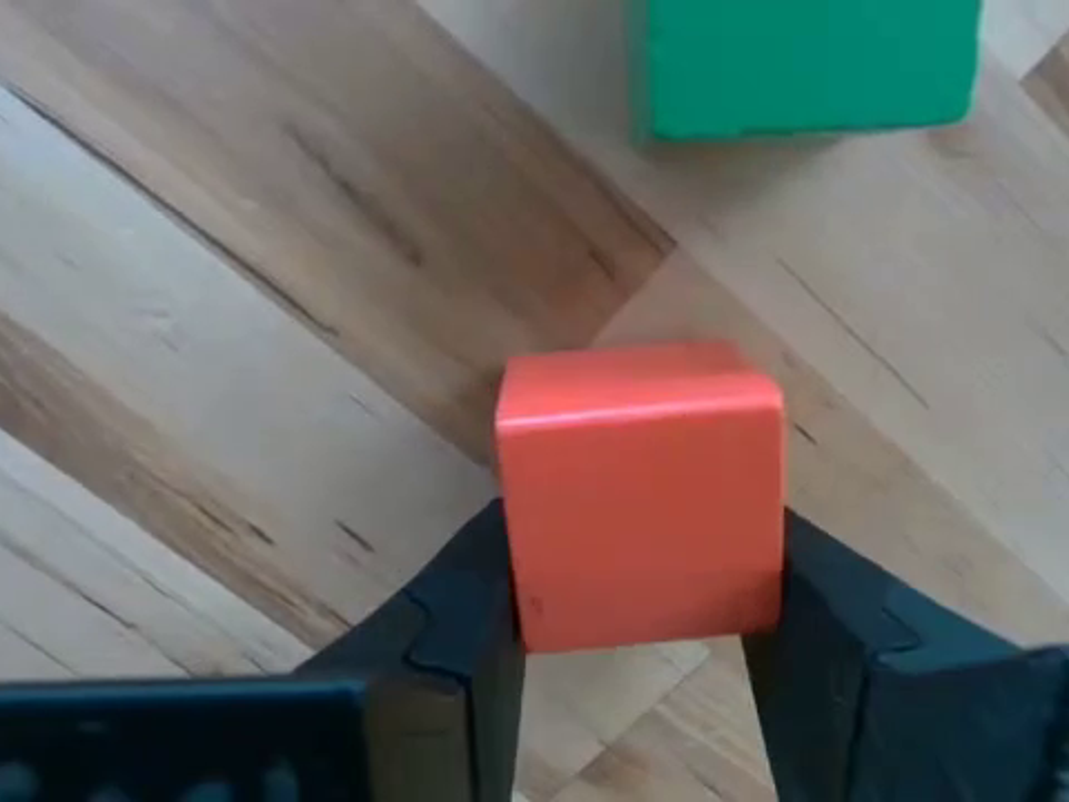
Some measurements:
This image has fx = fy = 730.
Width of the red cube at x=642, y=491 please.
(A) 0.030 metres
(B) 0.087 metres
(C) 0.051 metres
(A)
Can you tell how far the worktop at x=165, y=335 is from the camera?
(A) 0.066 metres
(B) 0.104 metres
(C) 0.027 metres
(D) 0.043 metres
(B)
Estimate the distance that separates the red cube at x=642, y=491 and the worktop at x=165, y=335.
(A) 0.073 metres
(B) 0.034 metres
(C) 0.023 metres
(D) 0.050 metres
(A)
